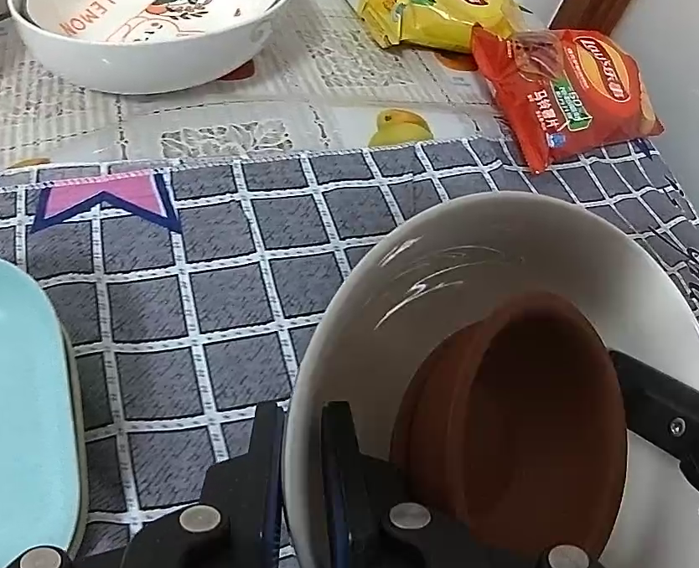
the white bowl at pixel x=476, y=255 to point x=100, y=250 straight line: 19.7 cm
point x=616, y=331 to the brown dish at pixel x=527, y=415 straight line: 3.8 cm
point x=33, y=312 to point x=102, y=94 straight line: 19.0 cm
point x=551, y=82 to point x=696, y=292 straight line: 19.5 cm
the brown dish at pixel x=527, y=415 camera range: 13.3 cm
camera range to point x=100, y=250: 24.4 cm
